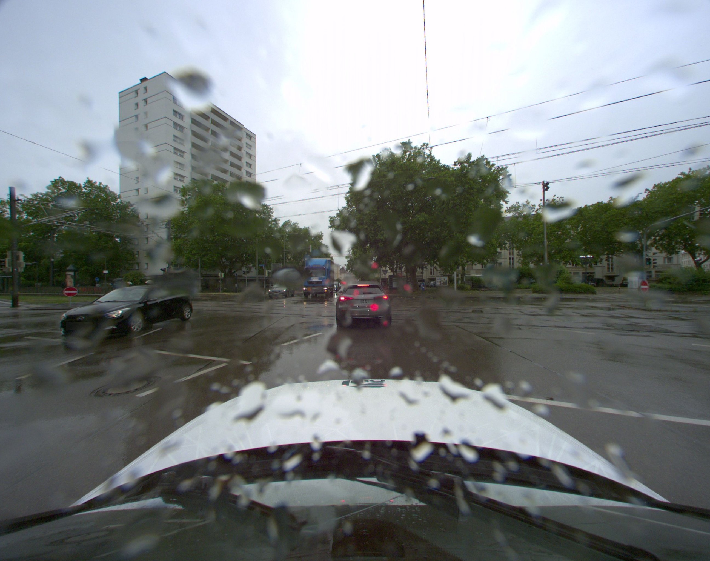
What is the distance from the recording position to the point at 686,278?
75.4 feet

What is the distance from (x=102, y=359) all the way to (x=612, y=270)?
9160 cm

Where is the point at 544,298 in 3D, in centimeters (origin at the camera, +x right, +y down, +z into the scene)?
(1554, 160, 2241)

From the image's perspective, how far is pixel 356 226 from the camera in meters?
35.7

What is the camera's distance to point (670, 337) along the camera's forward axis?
20.2ft

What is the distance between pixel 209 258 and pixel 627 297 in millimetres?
53535

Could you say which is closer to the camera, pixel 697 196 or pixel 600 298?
pixel 600 298

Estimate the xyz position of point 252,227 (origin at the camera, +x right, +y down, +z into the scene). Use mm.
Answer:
(-19193, -9010, 47258)

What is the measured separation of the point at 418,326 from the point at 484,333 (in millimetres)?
1853

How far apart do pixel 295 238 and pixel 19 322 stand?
56.8 m

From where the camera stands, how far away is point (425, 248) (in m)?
41.7

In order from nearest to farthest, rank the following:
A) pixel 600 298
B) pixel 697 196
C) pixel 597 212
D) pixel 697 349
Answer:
pixel 697 349 < pixel 600 298 < pixel 697 196 < pixel 597 212

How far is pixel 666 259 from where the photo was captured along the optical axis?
62628 mm

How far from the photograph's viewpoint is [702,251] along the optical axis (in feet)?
139

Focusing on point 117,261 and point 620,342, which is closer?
point 620,342

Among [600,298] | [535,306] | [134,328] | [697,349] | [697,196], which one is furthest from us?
[697,196]

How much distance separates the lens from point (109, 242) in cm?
5194

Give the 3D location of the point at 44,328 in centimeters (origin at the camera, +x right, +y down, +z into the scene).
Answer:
(-1866, 291, 1569)

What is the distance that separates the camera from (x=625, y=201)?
45769 millimetres

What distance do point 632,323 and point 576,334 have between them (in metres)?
3.10

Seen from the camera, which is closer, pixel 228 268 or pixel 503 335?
pixel 503 335

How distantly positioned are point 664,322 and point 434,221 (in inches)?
890

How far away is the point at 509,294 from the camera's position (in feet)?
88.6
